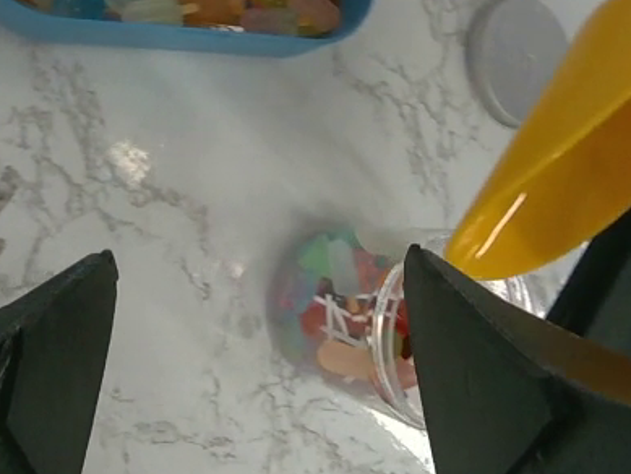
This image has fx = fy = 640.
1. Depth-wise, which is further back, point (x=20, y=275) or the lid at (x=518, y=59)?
the lid at (x=518, y=59)
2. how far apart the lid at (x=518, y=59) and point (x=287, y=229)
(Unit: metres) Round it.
roughly 0.19 metres
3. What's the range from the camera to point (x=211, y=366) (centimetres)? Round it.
roughly 32 centimetres
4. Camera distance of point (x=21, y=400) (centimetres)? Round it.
roughly 9 centimetres
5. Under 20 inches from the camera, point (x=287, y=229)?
yes
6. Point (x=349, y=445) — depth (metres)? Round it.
roughly 0.36 metres
